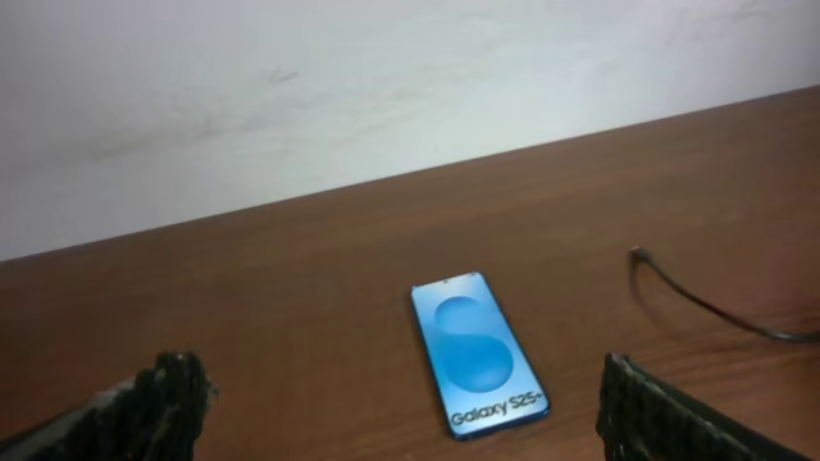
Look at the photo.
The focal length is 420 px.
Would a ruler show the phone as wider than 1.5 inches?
Yes
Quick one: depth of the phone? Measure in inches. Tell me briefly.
Somewhere near 12.4 inches.
